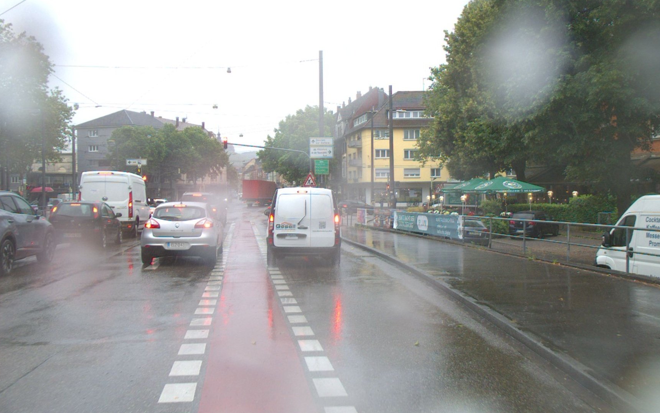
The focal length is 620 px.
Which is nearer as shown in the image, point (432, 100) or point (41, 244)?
point (41, 244)

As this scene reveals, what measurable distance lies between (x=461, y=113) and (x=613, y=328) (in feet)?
144

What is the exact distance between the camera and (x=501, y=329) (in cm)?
736

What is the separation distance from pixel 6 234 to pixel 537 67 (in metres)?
17.3

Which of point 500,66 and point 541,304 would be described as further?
point 500,66

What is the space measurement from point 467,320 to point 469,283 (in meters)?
2.86

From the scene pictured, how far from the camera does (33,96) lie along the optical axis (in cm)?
7463

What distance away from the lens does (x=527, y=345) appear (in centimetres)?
667

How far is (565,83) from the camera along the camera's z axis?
20.2m

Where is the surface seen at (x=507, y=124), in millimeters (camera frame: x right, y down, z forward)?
(6536, -2857, 22535)

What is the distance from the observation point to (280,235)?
45.2ft

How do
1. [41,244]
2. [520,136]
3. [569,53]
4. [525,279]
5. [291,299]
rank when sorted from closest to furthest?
[525,279]
[291,299]
[41,244]
[569,53]
[520,136]

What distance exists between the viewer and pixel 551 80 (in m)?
21.0

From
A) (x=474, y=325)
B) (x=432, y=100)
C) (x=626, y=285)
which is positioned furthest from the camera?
(x=432, y=100)

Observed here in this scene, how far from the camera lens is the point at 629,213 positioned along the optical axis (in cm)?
1414

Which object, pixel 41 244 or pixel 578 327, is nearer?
pixel 578 327

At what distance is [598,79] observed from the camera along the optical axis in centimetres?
1941

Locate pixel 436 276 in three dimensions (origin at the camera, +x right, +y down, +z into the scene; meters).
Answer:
(2.04, 1.27, 11.76)

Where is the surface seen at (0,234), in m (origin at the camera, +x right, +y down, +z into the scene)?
(-6.36, 0.50, 12.13)

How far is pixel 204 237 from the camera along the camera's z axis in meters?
14.6

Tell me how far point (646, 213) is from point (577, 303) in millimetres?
6434

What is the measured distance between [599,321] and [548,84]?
1501cm

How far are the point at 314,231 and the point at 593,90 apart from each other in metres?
11.3
